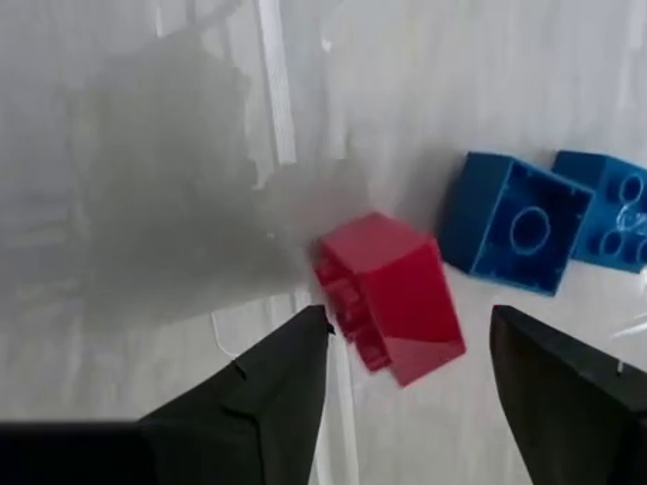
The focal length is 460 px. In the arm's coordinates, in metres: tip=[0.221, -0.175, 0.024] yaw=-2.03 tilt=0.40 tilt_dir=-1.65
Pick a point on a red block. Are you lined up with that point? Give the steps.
Red block: at (379, 269)
Spot straight below the gripper: (401, 330)
Gap right in the image ≈ -0.008 m
Gap up in the image ≈ 0.017 m
Image right, in the arm's axes = (cos(yaw), sin(yaw)) = (cos(-2.03), sin(-2.03)) = (-0.443, -0.896)
Image up, in the arm's axes = (-sin(yaw), cos(yaw)) = (0.896, -0.443)
Move = gap right × image right + gap up × image up = -0.008 × (-0.443, -0.896) + 0.017 × (0.896, -0.443) = (0.019, 0.000) m
Target = tip + move = (0.221, -0.175) + (0.019, 0.000) = (0.240, -0.175) m
Distance to move = √(0.019² + 0.000²) = 0.019 m
Lined up (within 0.02 m)? 0.019 < 0.02, so yes
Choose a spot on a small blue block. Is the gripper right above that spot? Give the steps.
Small blue block: at (516, 208)
Spot straight below the gripper: (401, 330)
Gap right in the image ≈ 0.036 m
Gap up in the image ≈ 0.027 m
Image right, in the arm's axes = (cos(yaw), sin(yaw)) = (cos(-2.03), sin(-2.03)) = (-0.443, -0.896)
Image up, in the arm's axes = (-sin(yaw), cos(yaw)) = (0.896, -0.443)
Move = gap right × image right + gap up × image up = 0.036 × (-0.443, -0.896) + 0.027 × (0.896, -0.443) = (0.008, -0.044) m
Target = tip + move = (0.221, -0.175) + (0.008, -0.044) = (0.229, -0.219) m
Distance to move = √(0.008² + (-0.044)²) = 0.045 m
Lined up (within 0.02 m)? 0.045 ≥ 0.02, so no
